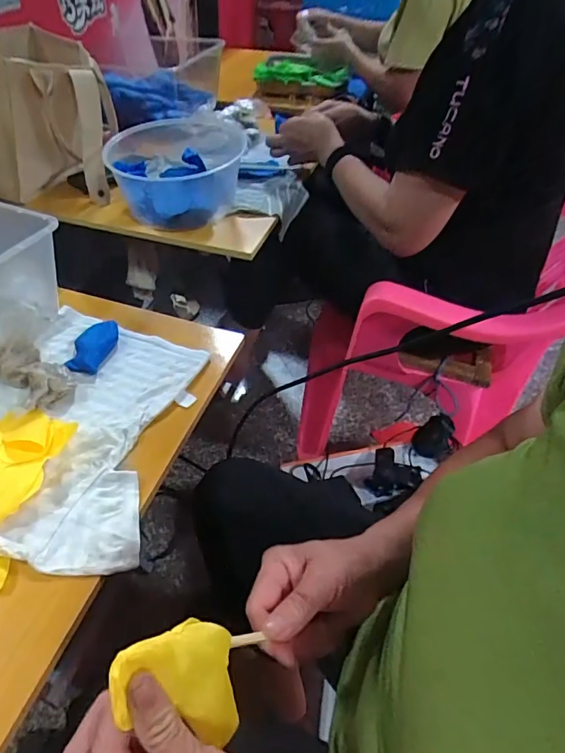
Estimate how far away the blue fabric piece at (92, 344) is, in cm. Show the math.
Endpoints: (114, 321), (73, 372)
Actual size ≈ 8.5 cm
Apparent size = √((114 - 73)² + (372 - 321)²) = 65 px
Focal length ≈ 480 px
Depth = focal length × actual size / apparent size = 480 × 8.5 / 65 = 62.8 cm
